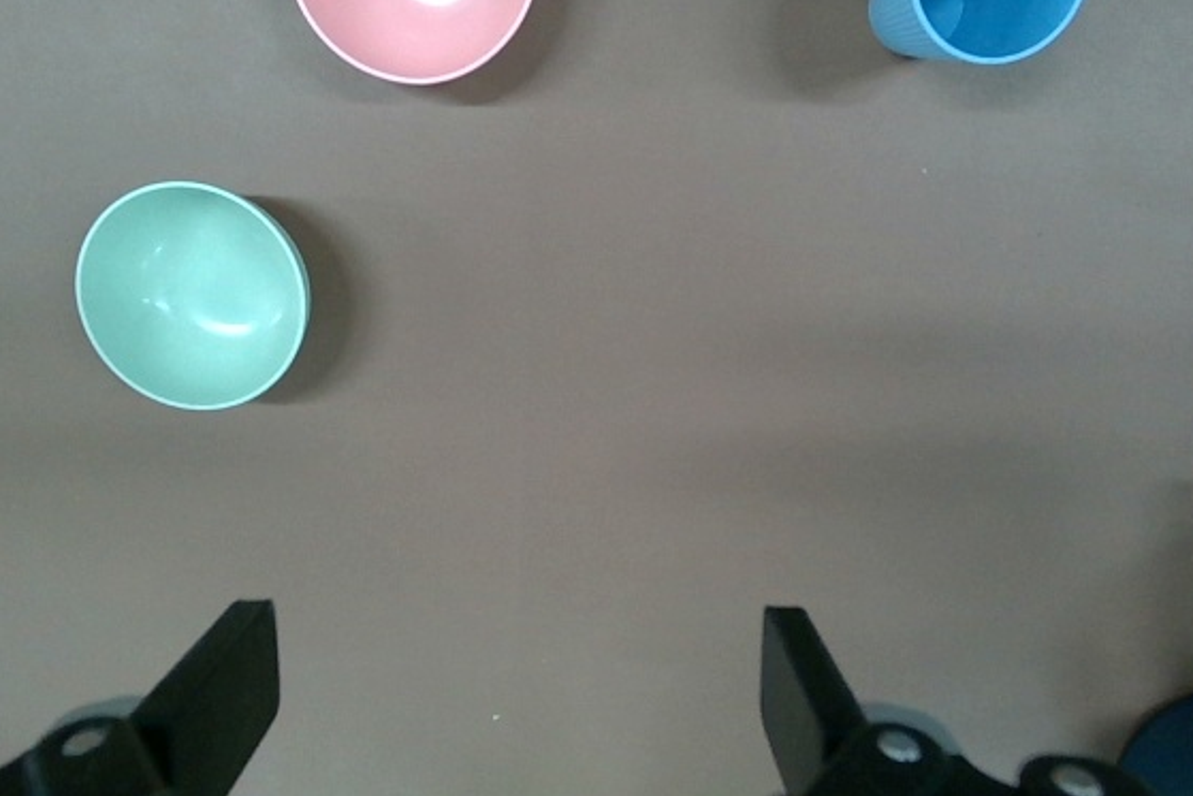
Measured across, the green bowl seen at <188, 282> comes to 0.13 m.
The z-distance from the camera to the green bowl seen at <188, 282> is 0.52 m.
